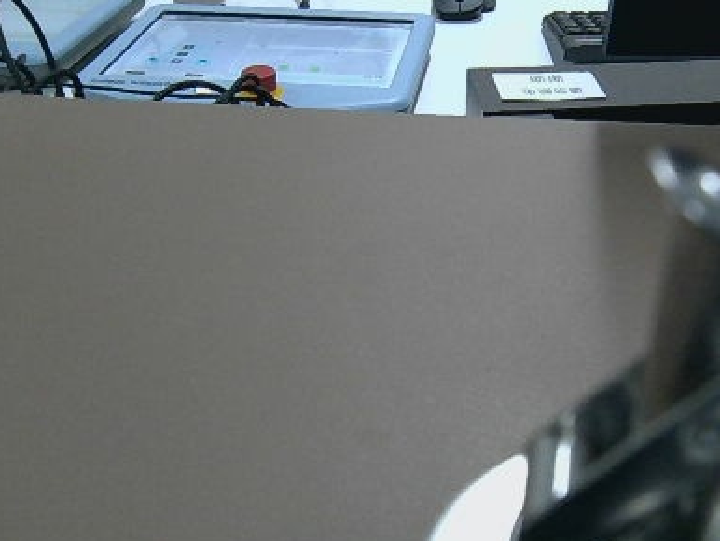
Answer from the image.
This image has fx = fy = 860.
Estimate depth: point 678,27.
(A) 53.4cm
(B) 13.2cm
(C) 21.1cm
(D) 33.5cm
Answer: A
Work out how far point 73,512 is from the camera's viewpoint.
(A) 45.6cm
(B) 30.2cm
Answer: B
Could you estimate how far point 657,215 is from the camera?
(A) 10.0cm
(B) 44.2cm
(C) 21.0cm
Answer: B
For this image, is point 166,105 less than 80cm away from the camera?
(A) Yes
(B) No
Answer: A
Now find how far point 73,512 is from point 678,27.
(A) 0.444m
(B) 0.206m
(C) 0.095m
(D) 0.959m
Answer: A
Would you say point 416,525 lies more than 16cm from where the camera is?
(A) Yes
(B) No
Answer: A
